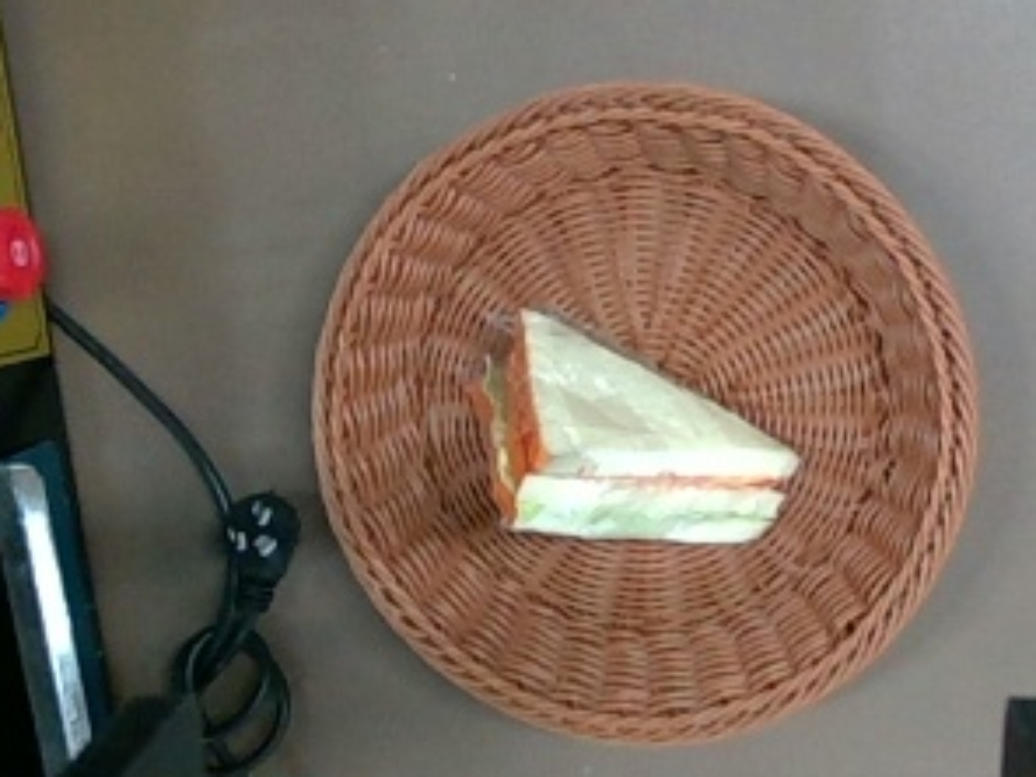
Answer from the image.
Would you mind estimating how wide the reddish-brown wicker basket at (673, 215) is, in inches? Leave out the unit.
11.4

